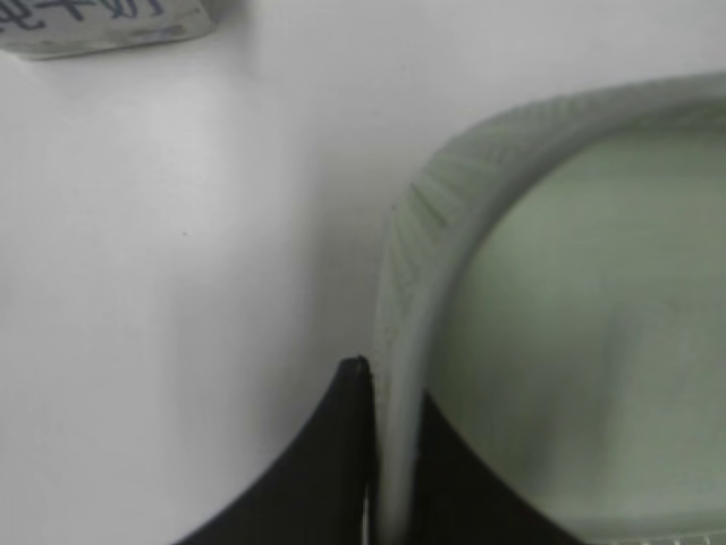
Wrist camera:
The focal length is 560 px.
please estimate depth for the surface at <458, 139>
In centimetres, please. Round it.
About 21 centimetres from the camera.

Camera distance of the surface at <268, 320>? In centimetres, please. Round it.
Around 21 centimetres.

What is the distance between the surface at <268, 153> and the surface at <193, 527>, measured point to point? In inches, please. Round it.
My estimate is 6 inches.

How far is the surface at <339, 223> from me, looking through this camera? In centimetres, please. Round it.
The depth is 21 centimetres.

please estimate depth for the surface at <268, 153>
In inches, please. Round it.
Somewhere near 8 inches.

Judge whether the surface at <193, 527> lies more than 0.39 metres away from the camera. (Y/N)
N

